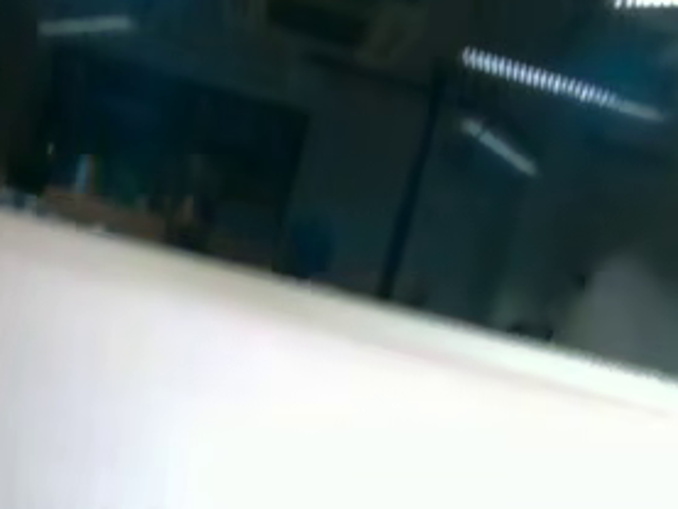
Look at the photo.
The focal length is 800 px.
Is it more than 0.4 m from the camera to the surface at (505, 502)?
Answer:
yes
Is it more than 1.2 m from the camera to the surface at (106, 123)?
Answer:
no
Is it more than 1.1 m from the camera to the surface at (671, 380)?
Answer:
no
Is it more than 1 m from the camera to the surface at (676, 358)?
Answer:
no
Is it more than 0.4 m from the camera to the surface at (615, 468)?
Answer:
yes
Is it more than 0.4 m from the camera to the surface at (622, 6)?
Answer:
yes
